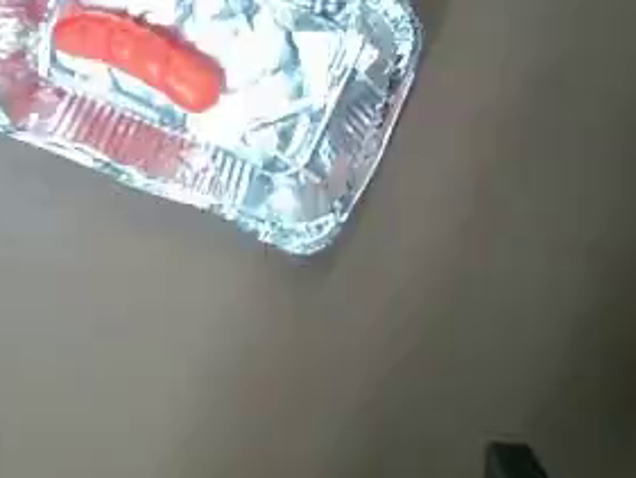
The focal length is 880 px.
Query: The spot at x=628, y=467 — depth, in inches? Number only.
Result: 24.9
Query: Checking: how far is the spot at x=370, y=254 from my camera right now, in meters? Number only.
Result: 0.561
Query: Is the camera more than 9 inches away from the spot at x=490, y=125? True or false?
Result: true
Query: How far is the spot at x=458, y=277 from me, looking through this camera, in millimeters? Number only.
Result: 569
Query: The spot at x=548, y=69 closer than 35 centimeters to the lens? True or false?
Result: false
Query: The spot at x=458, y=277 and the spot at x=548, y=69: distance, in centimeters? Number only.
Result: 14.2
